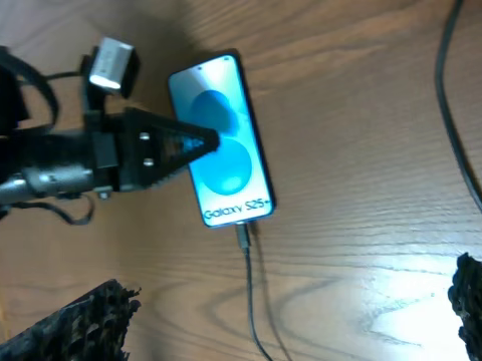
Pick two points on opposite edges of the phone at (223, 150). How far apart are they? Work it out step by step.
True size ≈ 16.2 cm
Edges: (201, 62), (241, 222)
Size in the image = √((241 - 201)² + (222 - 62)²) = 165 px
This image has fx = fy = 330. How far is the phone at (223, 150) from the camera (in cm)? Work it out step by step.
Depth = focal length × true size / size in the image = 330 × 16.2 / 165 = 32.4 cm
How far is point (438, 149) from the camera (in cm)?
23.2
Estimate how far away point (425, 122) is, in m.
0.234
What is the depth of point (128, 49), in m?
0.282
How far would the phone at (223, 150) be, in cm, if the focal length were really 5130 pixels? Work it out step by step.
Depth = focal length × true size / size in the image = 5130 × 16.2 / 165 = 503.7 cm
